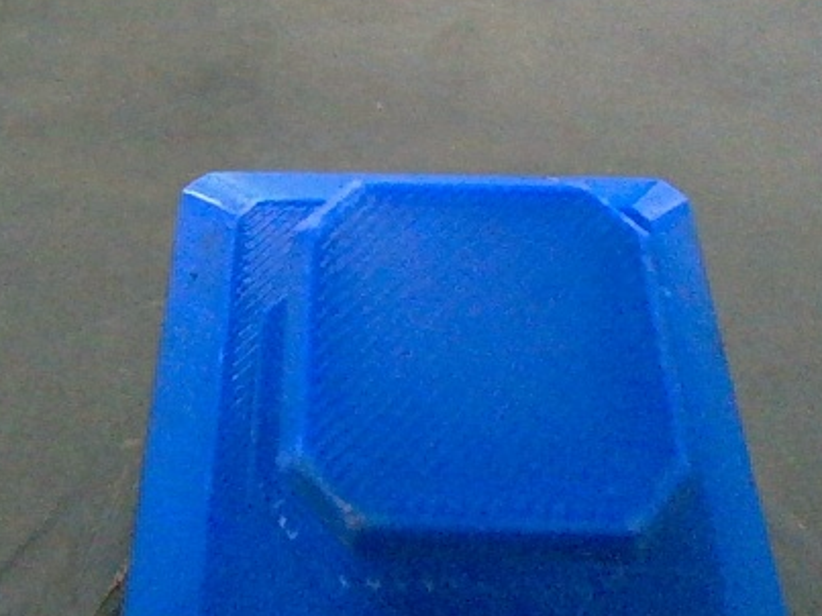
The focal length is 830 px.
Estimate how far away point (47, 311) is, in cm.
43.5
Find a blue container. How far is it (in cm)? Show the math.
Location: (445, 433)
Edge pixels: (151, 416), (737, 416)
Size in pixels = 737 - 151 = 586 px
Physical size ≈ 4.7 cm
Depth = focal length × physical size / size in pixels = 830 × 4.7 / 586 = 6.7 cm
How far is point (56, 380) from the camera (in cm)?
39.4
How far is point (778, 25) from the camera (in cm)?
91.8
